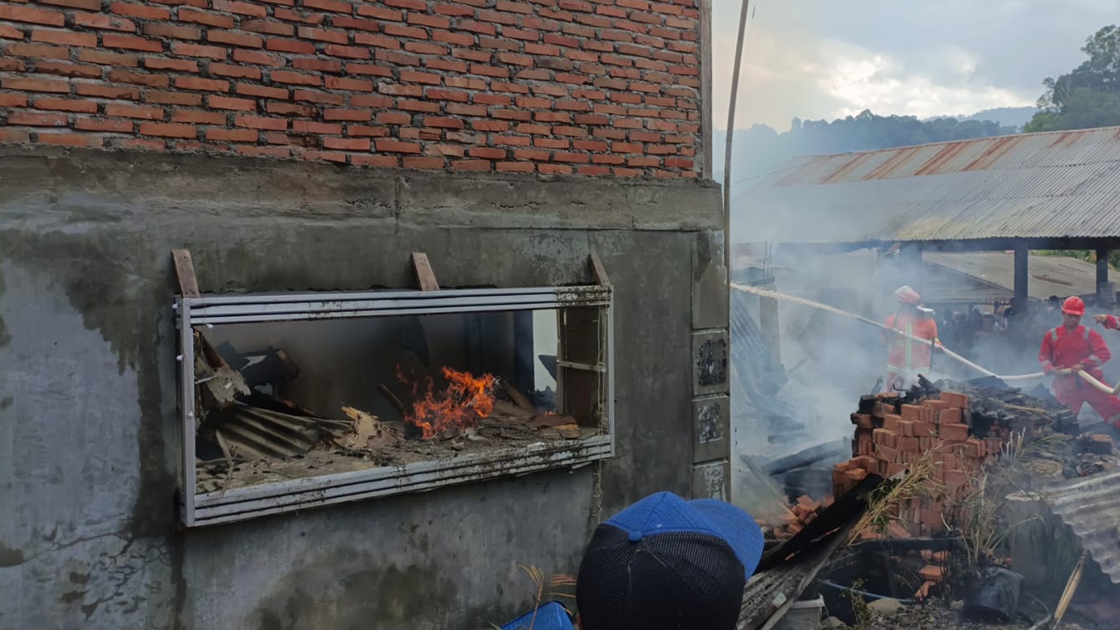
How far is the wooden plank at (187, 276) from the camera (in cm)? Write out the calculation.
Endpoints: (179, 249), (191, 298)
Physical size ≈ 24.6 cm
Size in the image = √((191 − 179)² + (298 − 249)²) = 50 px
Focal length ≈ 850 px
Distance from the camera = focal length × physical size ÷ size in the image = 850 × 24.6 ÷ 50 = 418.2 cm
